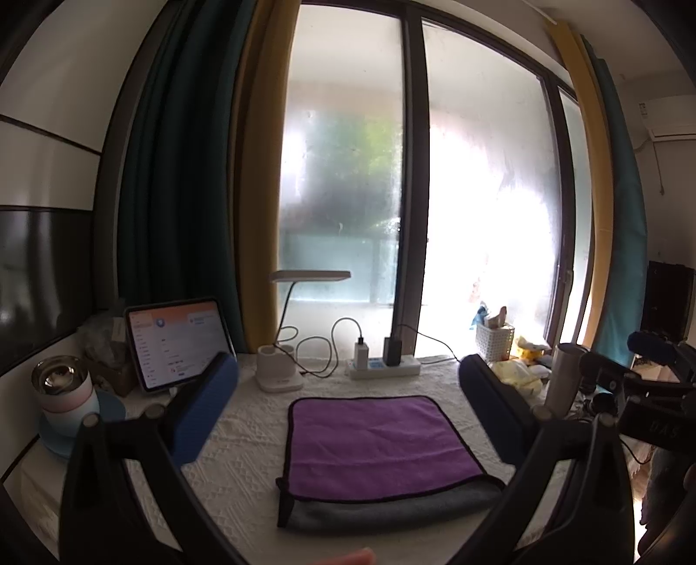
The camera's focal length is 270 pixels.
Input: What depth would a depth sensor at the camera report for the white textured tablecloth at (243, 470) (centimetres)? Reply in plain English.
Output: 29.7 cm.
Input: Report the depth value at the spot at (230, 116). Measure in centimetres. Reply in plain English.
Output: The spot at (230, 116) sits about 49.5 cm away.
Input: is the power strip nearer to camera compared to the spot at (376, 99)
(yes/no)
Output: yes
Input: Point to the white basket, then give the depth in centimetres.
Output: (493, 341), 65.9 cm
Input: Locate the desk lamp with one point.
Output: (283, 374)
Input: Let me know the depth of the spot at (512, 210). Measure in centimetres. Reply in plain English.
Output: 87.7 cm, roughly.
